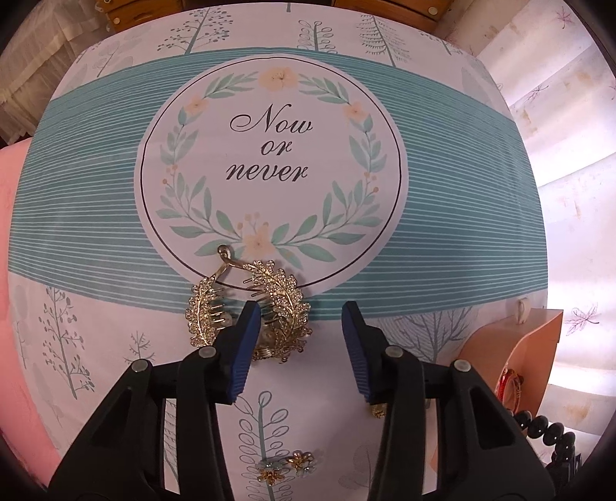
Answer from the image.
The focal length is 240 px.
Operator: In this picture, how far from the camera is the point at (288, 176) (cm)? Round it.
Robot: 15 centimeters
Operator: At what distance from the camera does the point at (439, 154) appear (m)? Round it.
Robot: 0.17 meters
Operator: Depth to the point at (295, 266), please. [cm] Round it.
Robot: 14 centimeters
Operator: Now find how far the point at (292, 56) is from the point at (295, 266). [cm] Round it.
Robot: 19 centimeters
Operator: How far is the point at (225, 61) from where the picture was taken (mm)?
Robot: 160 millimeters
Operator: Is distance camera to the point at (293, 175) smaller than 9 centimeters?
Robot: no
